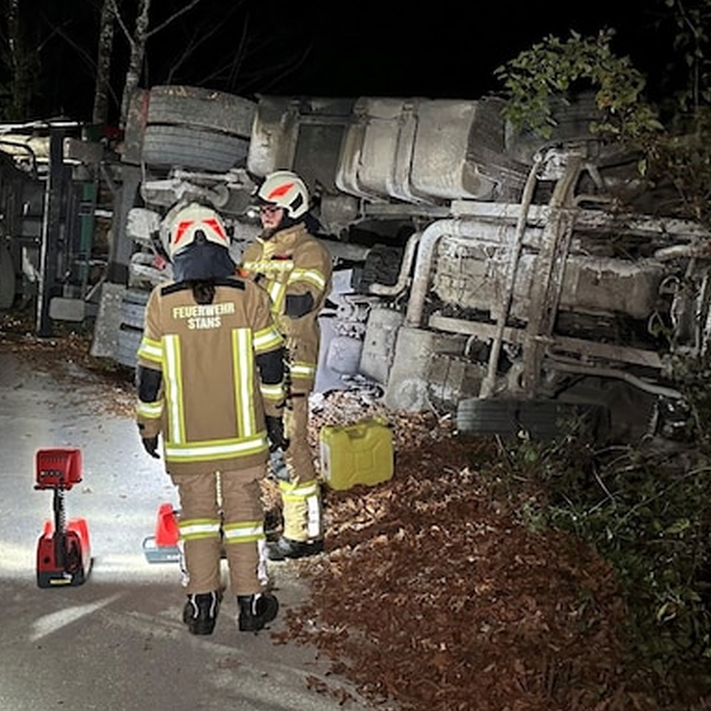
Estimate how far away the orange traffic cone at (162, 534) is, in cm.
570.7
